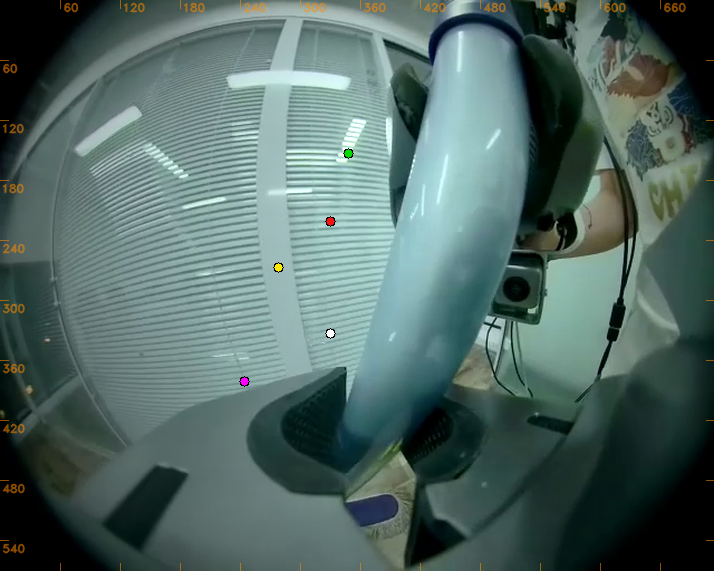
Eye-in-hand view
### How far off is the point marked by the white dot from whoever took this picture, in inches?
21.1 inches.

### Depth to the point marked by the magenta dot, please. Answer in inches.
17.9 inches.

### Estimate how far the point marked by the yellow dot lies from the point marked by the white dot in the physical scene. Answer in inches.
10.5 inches.

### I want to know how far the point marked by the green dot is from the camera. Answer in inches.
18.6 inches.

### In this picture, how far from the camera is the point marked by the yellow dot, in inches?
17.6 inches.

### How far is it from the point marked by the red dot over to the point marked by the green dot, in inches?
9.8 inches.

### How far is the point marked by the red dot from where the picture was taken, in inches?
19.2 inches.

